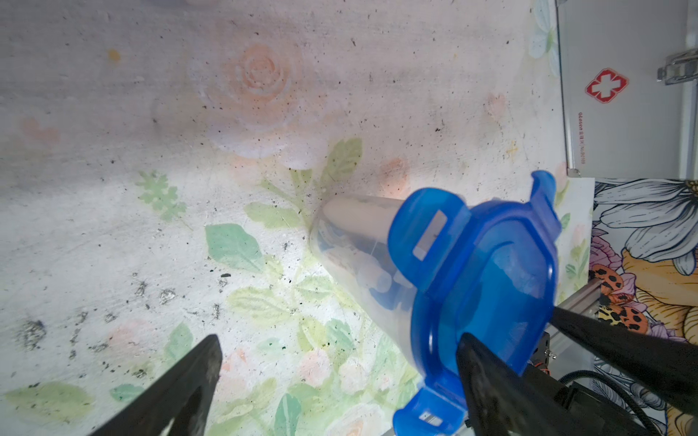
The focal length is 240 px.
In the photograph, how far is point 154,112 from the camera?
0.162 m

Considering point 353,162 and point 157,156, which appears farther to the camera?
point 353,162

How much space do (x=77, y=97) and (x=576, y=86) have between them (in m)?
0.545

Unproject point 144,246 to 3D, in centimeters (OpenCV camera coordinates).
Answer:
(-13.6, 2.3, 16.9)

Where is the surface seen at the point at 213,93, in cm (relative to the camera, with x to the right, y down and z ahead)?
(-9.2, -7.9, 17.5)

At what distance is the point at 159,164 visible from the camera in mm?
167

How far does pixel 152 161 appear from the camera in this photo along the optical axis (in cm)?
16.5

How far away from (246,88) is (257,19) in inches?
1.88

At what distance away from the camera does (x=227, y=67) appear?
17.7 centimetres

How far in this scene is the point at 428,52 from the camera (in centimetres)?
25.2

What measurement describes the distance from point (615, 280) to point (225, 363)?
2.375ft

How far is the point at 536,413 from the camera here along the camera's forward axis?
60 mm

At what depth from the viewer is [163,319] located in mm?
179

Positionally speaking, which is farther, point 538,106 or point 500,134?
point 538,106

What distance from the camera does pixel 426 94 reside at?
0.847ft

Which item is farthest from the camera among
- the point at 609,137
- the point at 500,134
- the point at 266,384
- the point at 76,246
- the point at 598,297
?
the point at 598,297

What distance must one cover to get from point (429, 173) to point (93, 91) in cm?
28.0

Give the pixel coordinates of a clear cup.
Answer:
[351, 246]
